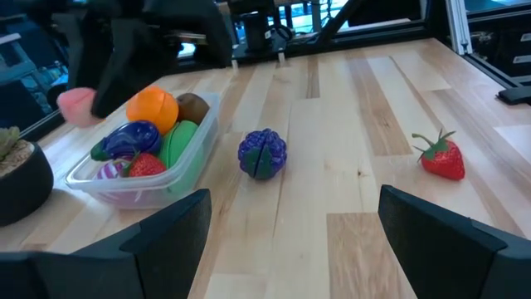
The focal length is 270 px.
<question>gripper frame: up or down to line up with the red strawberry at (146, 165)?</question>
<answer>down</answer>
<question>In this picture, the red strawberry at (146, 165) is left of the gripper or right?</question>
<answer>left</answer>
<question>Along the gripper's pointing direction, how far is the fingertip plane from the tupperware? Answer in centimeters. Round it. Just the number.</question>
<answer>12</answer>
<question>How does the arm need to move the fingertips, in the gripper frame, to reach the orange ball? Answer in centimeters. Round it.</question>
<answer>left: 13, up: 1, forward: 18</answer>
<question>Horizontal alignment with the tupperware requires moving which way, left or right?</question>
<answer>left</answer>
